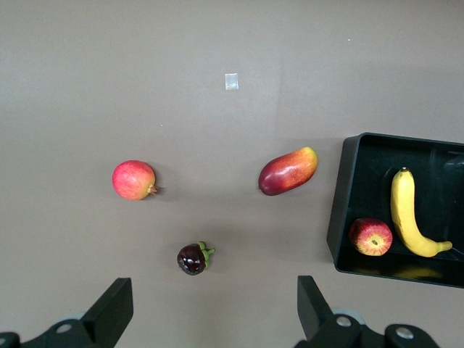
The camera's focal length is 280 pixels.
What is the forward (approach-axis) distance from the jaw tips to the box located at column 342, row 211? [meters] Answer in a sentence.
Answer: For the fingertips to be even with the box located at column 342, row 211, the arm must advance 0.322 m.
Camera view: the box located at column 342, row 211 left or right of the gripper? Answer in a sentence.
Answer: Relative to the gripper, the box located at column 342, row 211 is on the right.
